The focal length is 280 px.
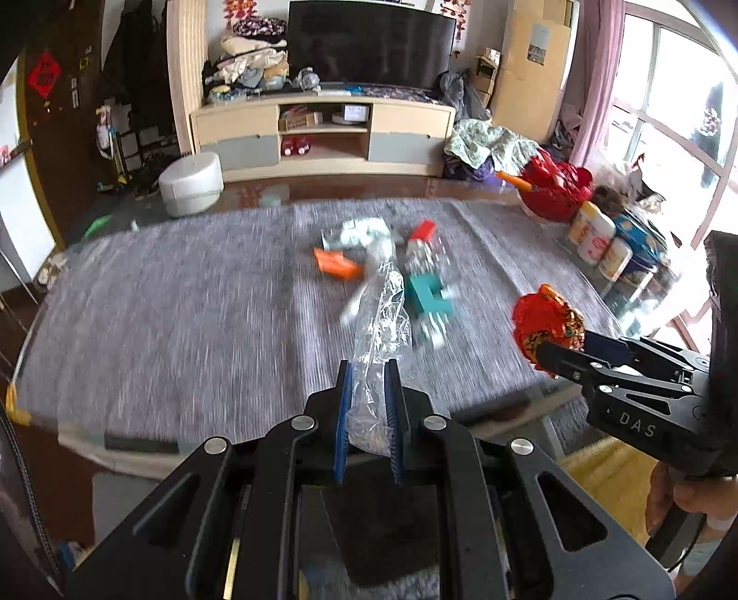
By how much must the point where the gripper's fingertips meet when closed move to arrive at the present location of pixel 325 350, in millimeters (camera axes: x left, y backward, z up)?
(46, -157, -19)

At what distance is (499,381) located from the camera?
276 mm

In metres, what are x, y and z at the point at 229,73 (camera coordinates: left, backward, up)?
(0.802, -1.097, 1.280)

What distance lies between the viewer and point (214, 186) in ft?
3.636

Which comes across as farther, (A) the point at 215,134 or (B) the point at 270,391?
(A) the point at 215,134

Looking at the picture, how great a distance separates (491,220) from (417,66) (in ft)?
5.326

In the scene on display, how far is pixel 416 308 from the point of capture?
1.079 ft

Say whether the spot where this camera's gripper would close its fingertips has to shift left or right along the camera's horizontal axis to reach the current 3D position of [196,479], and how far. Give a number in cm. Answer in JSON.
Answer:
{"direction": "left", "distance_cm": 4.4}

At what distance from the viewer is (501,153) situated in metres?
1.432

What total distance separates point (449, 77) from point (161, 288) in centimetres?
198.6

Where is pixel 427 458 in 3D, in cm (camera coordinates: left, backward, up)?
(-1.6, -6.8, -4.4)

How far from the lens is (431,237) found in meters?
0.441

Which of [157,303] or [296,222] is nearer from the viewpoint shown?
[157,303]

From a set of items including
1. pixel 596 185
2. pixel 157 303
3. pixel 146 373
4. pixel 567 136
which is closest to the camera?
pixel 146 373

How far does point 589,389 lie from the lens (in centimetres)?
10.5

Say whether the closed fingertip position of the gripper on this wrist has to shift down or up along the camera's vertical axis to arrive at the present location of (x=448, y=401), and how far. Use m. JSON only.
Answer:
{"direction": "down", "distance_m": 0.067}

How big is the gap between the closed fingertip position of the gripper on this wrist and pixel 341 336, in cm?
17.5

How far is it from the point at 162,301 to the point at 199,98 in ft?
5.134

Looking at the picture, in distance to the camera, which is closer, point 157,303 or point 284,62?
point 157,303

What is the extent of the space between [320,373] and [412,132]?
1545 millimetres

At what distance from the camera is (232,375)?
0.254 metres

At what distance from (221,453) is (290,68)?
6.304 ft

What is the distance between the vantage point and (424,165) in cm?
157.5

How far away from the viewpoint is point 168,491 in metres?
0.043

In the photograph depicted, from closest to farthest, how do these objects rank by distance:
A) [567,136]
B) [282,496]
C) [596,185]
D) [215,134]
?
[282,496] < [596,185] < [215,134] < [567,136]

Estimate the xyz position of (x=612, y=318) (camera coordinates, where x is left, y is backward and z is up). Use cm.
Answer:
(-41.7, -35.6, -3.6)

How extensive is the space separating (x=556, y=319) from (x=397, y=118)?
1534mm
